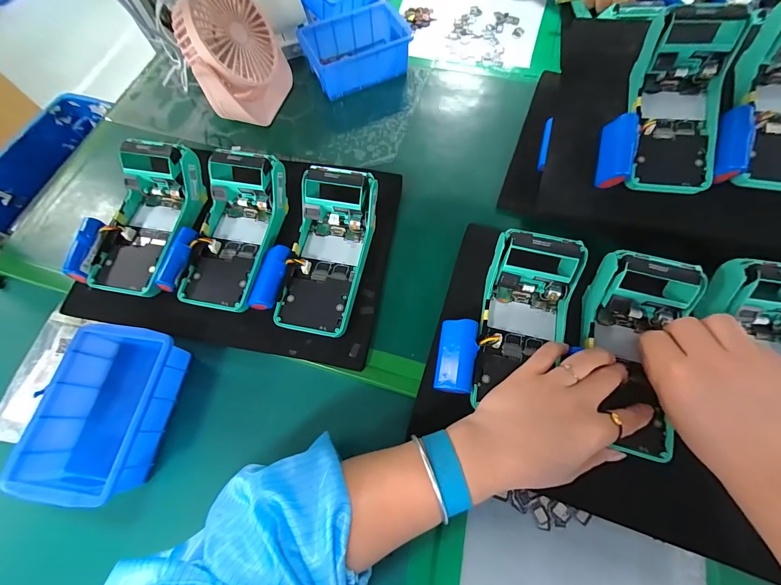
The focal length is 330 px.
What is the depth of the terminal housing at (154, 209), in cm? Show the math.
Endpoints: (173, 143), (134, 295)
Physical size ≈ 17.7 cm
Size in the image = sqrt((173 - 134)^2 + (295 - 143)^2) = 157 px
Depth = focal length * physical size / size in the image = 330 * 17.7 / 157 = 37.2 cm
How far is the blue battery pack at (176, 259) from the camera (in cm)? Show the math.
Endpoints: (191, 228), (162, 290)
Physical size ≈ 7.3 cm
Size in the image = sqrt((191 - 162)^2 + (290 - 228)^2) = 68 px
Depth = focal length * physical size / size in the image = 330 * 7.3 / 68 = 35.4 cm
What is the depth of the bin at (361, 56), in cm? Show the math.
Endpoints: (309, 65), (410, 28)
Physical size ≈ 15.9 cm
Size in the image = sqrt((410 - 309)^2 + (65 - 28)^2) = 108 px
Depth = focal length * physical size / size in the image = 330 * 15.9 / 108 = 48.6 cm
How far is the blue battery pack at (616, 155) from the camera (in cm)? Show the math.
Endpoints: (621, 114), (612, 186)
Physical size ≈ 7.6 cm
Size in the image = sqrt((621 - 612)^2 + (186 - 114)^2) = 73 px
Depth = focal length * physical size / size in the image = 330 * 7.6 / 73 = 34.4 cm
